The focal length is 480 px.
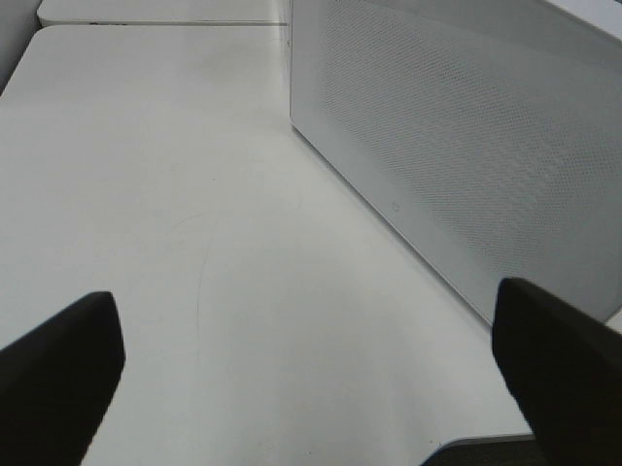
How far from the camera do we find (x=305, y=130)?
519mm

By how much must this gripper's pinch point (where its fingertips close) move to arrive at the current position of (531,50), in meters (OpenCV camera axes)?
(0.120, -0.119, 0.142)

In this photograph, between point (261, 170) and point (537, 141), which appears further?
point (261, 170)

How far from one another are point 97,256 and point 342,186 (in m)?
0.239

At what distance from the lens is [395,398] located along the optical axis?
1.159 ft

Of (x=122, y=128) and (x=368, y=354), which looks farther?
(x=122, y=128)

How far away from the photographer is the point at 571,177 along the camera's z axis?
272mm

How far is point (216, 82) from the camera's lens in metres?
0.602

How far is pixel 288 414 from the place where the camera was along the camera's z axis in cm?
34.3

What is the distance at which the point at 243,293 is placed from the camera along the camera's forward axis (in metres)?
0.405

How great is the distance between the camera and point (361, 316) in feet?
1.297

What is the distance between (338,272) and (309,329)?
61 millimetres

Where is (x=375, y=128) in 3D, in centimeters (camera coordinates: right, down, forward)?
(5.6, -7.1, 40.8)

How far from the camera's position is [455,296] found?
412mm

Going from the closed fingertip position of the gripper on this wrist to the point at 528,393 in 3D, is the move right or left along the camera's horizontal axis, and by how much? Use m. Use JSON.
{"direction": "right", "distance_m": 0.049}

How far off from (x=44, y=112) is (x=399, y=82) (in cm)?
41.5

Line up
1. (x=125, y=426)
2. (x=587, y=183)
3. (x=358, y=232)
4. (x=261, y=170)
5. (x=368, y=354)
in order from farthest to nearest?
(x=261, y=170), (x=358, y=232), (x=368, y=354), (x=125, y=426), (x=587, y=183)

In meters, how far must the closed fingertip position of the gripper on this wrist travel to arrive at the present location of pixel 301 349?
0.265

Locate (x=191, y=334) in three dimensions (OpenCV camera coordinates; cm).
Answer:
(-9.3, 9.7, 38.0)

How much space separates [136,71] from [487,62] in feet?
1.525

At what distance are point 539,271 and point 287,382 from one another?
7.63 inches

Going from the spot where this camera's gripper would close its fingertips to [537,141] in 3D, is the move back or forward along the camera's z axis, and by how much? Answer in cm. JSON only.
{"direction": "forward", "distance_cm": 16.0}

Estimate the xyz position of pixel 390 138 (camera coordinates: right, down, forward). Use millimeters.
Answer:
(67, -61, 397)

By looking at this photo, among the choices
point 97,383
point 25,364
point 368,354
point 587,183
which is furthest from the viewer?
point 368,354

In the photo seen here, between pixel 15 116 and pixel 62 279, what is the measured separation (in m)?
0.245

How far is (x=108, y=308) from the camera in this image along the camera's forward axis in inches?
4.52

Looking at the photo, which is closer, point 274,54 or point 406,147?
point 406,147
